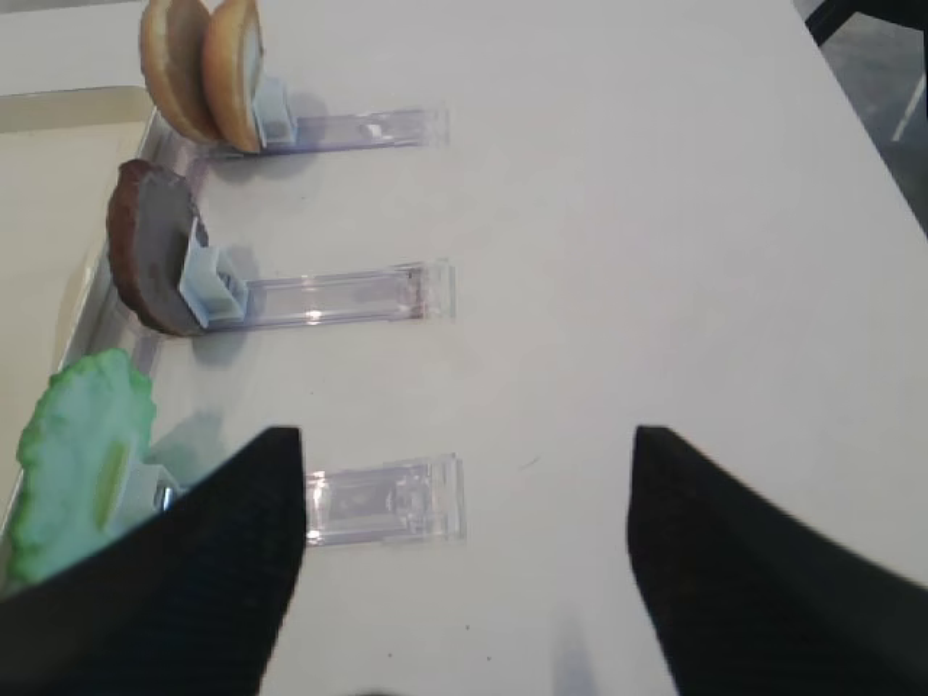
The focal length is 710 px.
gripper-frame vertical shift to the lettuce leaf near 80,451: down: 8 cm
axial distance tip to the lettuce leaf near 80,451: 14 cm
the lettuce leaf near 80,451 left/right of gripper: left
